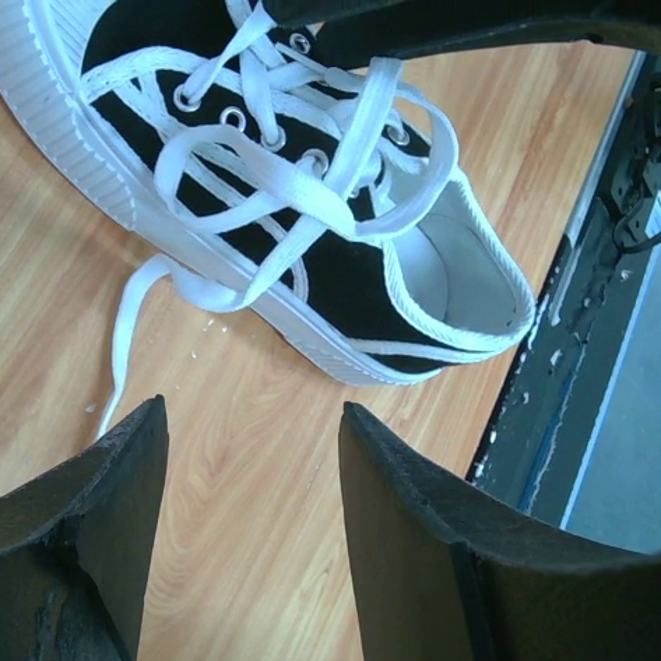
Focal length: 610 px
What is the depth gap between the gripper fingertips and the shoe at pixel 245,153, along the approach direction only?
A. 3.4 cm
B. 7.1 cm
B
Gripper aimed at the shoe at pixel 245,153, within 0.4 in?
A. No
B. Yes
A
